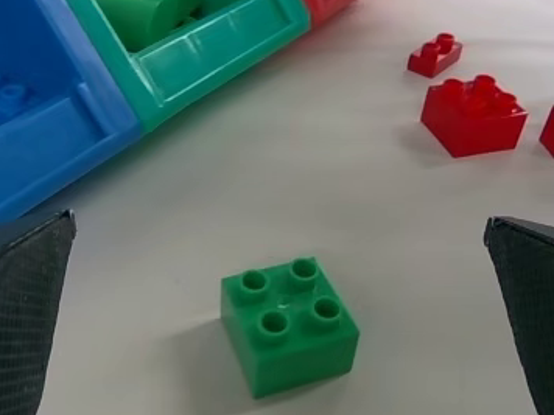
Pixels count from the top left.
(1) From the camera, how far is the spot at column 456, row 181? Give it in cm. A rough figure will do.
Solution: I'd say 27 cm.
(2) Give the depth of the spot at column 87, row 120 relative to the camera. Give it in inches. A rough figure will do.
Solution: 8 in or so.
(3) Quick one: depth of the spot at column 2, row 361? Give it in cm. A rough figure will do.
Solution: 7 cm, roughly.
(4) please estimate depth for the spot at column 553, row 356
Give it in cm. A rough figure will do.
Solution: 9 cm.
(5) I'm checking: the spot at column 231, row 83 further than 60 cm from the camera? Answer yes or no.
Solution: No.
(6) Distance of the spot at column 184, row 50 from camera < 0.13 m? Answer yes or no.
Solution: No.
